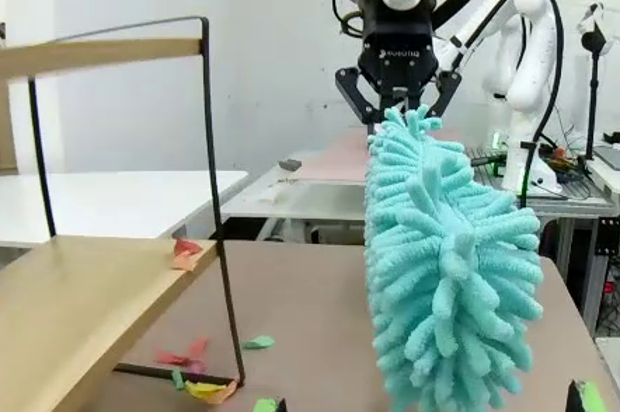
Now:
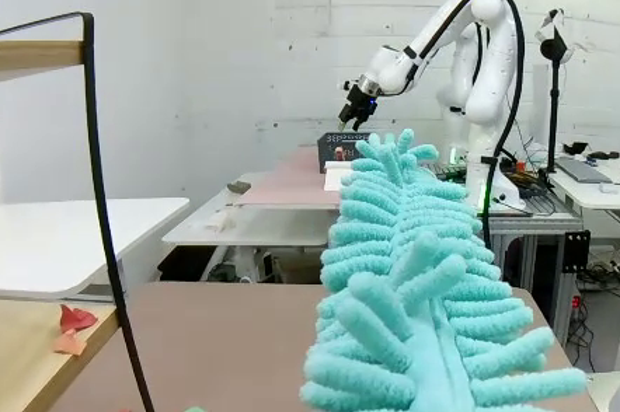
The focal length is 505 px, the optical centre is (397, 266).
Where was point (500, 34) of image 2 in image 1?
[540, 27]
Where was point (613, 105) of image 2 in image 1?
out of view
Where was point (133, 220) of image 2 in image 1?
[196, 189]
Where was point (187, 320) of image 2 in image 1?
[253, 271]
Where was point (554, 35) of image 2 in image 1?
[594, 28]
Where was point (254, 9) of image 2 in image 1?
out of view
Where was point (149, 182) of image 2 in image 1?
[202, 158]
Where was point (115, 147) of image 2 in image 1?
[171, 124]
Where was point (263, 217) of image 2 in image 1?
[312, 192]
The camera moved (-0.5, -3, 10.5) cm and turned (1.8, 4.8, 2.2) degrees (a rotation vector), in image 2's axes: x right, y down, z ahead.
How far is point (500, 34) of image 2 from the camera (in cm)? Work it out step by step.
In image 1: (540, 27)
Lens distortion: too large to triangulate
Depth by eye ~ 140.4 cm
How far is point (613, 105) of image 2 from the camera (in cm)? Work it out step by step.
In image 1: out of view, so can't triangulate
Depth by eye ~ 302.0 cm
